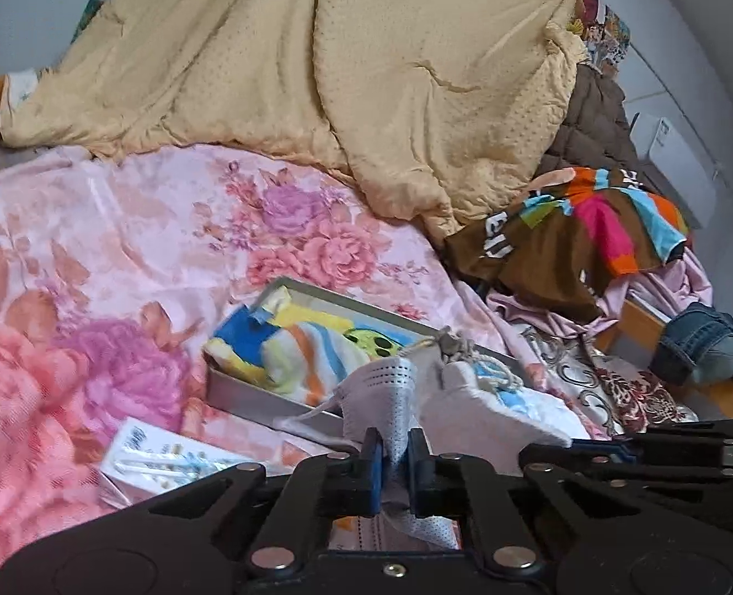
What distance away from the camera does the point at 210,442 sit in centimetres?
27.3

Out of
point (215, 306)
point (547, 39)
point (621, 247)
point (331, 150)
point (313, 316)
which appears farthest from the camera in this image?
point (547, 39)

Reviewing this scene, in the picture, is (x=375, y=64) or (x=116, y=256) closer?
(x=116, y=256)

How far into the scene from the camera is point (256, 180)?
0.69 m

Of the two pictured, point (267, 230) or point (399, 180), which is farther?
point (399, 180)

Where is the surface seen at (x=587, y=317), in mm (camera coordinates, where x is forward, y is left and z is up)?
(643, -382, -28)

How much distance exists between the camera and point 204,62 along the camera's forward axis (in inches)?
27.85

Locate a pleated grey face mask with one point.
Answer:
(388, 396)

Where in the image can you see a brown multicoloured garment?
(583, 230)

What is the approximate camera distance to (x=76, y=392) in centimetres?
23.0

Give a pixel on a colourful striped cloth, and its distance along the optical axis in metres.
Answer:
(302,346), 0.337 metres

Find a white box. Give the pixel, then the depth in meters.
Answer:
[170, 462], 0.205 meters

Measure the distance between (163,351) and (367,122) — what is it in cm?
73.1

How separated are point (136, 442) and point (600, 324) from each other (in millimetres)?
726

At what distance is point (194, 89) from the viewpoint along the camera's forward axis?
2.265 feet

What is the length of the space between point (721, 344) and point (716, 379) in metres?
0.06

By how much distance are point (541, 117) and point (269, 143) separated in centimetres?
59.9

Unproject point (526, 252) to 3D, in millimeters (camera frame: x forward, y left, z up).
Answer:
(725, -295, 88)

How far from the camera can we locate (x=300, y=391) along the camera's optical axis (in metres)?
0.33

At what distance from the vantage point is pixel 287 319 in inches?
20.10

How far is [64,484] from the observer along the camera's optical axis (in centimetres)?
17.1

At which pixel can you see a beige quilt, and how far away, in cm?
[308, 70], 85.3 cm
